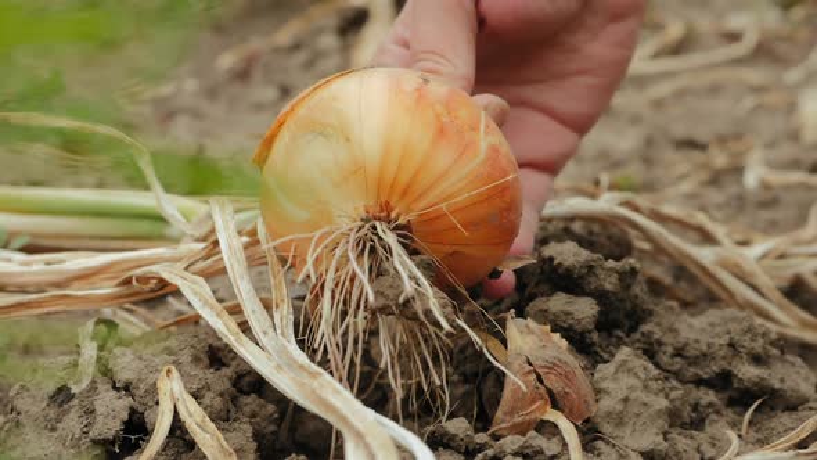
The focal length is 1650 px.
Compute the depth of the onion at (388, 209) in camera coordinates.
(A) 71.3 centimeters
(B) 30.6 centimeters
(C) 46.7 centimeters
(C)
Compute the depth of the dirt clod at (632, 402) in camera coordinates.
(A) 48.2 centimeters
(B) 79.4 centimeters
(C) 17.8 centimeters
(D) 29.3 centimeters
(A)
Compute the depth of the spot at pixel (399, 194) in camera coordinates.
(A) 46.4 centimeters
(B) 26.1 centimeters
(A)
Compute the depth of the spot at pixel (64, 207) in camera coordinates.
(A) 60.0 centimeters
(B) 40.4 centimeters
(A)
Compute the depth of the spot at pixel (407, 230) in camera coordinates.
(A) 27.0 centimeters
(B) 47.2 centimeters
(B)
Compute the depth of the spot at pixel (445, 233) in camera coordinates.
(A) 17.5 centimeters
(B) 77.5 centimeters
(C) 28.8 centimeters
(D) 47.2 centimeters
(D)
